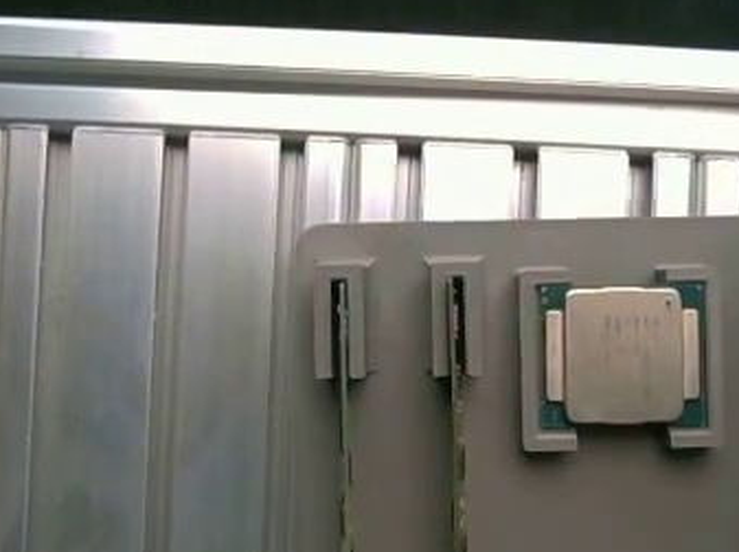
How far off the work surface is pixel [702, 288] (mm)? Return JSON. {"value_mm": 20}
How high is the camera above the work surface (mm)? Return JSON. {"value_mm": 296}
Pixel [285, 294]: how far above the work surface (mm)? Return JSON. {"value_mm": 0}
